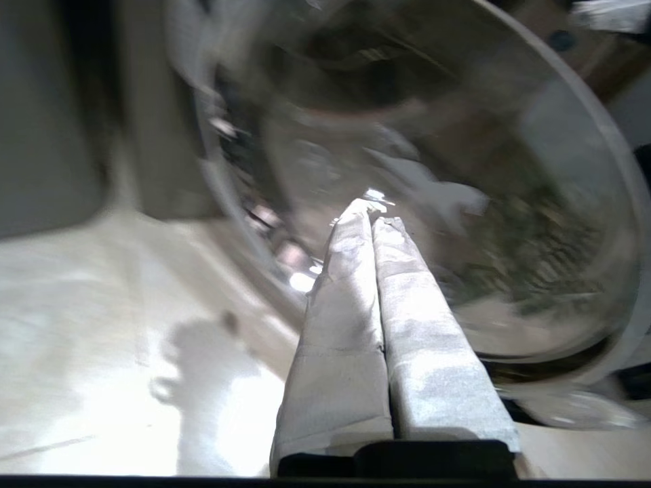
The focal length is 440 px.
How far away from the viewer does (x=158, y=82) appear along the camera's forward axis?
533mm

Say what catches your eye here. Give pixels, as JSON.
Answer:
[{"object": "open door", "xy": [506, 204]}]

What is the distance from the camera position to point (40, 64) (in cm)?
49.0

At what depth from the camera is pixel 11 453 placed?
72.4cm

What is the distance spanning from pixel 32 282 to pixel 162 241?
0.237 m

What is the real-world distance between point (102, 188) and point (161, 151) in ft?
0.675

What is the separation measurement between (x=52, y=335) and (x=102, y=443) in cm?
21.2

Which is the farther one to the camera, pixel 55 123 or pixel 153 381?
pixel 153 381

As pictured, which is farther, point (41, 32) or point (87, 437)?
point (87, 437)

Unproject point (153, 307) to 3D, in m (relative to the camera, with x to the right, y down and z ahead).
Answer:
(-0.338, 0.123, 0.868)

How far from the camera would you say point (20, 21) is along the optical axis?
43.2 centimetres

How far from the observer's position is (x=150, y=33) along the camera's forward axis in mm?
462

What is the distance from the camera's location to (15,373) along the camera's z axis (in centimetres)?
75.8

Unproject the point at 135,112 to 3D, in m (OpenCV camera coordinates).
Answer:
(-0.244, -0.170, 0.570)

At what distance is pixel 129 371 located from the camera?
81.9 cm

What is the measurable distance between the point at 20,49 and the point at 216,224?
1.753ft

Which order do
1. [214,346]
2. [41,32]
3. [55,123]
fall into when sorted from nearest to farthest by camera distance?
[41,32]
[55,123]
[214,346]

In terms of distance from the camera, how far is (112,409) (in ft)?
2.596
